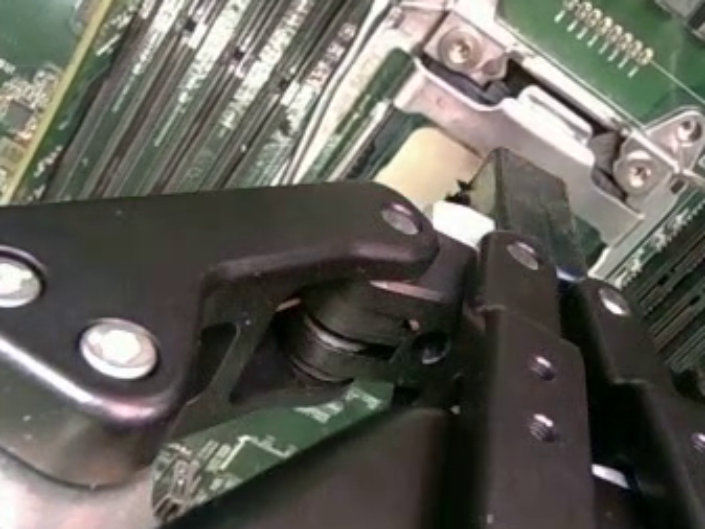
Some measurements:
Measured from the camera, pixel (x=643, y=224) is 17.9 cm away.
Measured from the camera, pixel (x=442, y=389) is 10.7 cm away.
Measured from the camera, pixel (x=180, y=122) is 17.4 cm away.
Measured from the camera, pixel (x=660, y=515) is 8.3 cm away.
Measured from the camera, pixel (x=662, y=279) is 18.5 cm away.
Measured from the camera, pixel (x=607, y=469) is 9.4 cm away.
